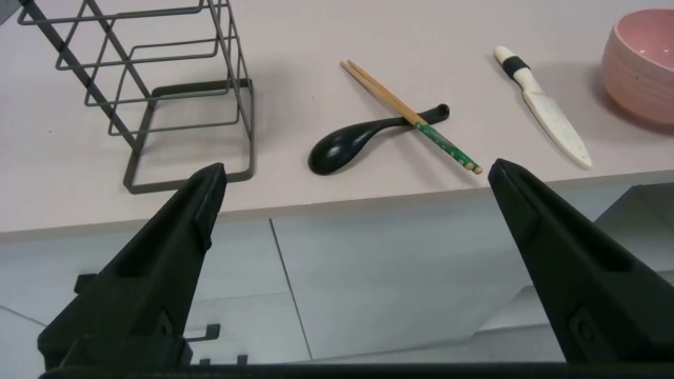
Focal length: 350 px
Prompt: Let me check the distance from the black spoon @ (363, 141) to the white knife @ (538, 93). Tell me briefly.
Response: Straight line: 0.213 m.

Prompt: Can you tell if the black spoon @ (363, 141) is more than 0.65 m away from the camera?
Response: No

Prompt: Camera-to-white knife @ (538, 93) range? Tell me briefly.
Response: It's 0.371 m away.

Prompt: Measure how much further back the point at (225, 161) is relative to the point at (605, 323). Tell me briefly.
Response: Roughly 0.253 m.

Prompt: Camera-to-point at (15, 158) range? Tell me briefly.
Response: Looks like 0.340 m.

